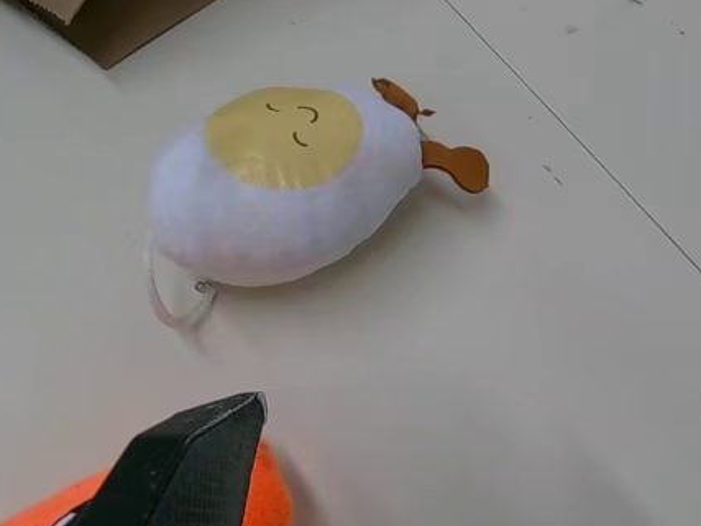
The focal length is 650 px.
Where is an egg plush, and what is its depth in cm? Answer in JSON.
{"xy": [279, 179], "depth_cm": 19.4}
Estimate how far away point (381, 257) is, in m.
0.236
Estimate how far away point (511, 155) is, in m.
0.265
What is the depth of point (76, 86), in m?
0.257
